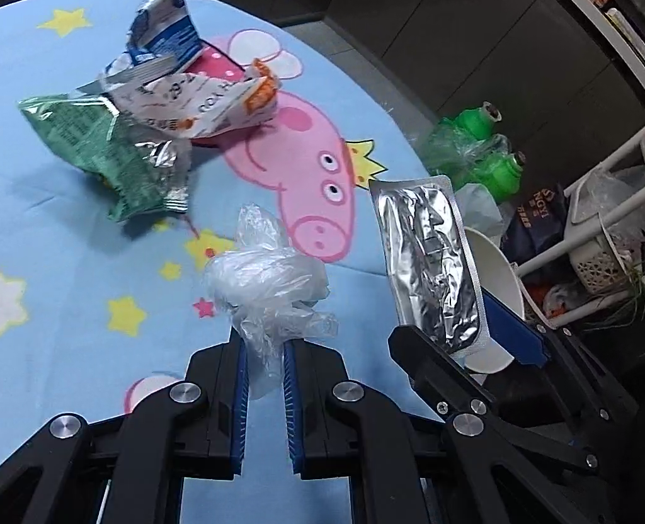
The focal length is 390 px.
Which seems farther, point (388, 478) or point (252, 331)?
point (252, 331)

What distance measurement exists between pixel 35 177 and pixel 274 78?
0.190m

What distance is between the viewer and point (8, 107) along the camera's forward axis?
0.652ft

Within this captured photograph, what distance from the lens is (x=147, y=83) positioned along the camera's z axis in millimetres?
217

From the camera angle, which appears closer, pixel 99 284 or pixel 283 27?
pixel 99 284

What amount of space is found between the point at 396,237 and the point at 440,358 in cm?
5.5

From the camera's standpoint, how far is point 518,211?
3.355 ft

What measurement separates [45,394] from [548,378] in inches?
10.58

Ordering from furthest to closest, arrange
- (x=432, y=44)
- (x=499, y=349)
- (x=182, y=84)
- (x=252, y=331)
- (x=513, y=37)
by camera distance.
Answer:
1. (x=432, y=44)
2. (x=513, y=37)
3. (x=499, y=349)
4. (x=182, y=84)
5. (x=252, y=331)

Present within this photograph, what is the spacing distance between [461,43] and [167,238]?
1307 mm

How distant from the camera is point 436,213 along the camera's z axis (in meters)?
0.189

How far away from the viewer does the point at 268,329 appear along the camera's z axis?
4.57 inches

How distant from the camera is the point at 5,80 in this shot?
0.202 metres

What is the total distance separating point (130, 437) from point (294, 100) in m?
0.310

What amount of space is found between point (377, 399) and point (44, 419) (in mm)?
182

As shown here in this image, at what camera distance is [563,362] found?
170mm

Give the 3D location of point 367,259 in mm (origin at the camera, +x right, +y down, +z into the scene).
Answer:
(33, -1, 285)

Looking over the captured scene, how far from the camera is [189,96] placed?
0.232 m

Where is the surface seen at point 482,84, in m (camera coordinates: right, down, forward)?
(0.584, -0.599, 1.180)

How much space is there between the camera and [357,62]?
1.376 m

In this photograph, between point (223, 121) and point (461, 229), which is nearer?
point (461, 229)

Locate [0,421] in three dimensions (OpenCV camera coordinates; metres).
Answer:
(-0.166, 0.092, 0.141)

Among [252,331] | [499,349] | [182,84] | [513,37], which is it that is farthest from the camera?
[513,37]
